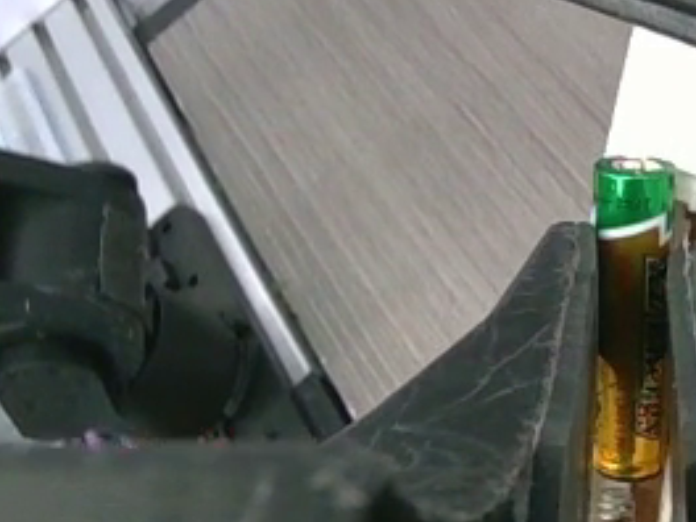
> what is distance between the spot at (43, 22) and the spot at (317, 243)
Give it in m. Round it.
0.29 m
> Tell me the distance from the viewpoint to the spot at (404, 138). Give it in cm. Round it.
55 cm
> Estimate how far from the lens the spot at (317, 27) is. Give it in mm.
619 mm
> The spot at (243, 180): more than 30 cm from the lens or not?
yes
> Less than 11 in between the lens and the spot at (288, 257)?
no
